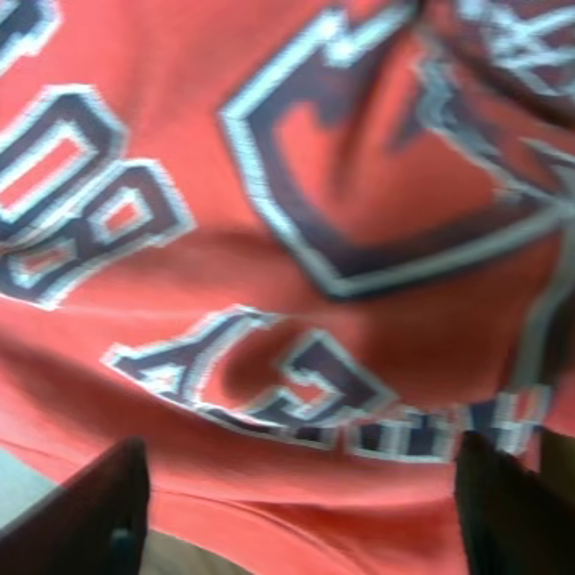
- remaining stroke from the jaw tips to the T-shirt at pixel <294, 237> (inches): 3
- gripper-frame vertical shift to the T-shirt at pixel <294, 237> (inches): up: 1
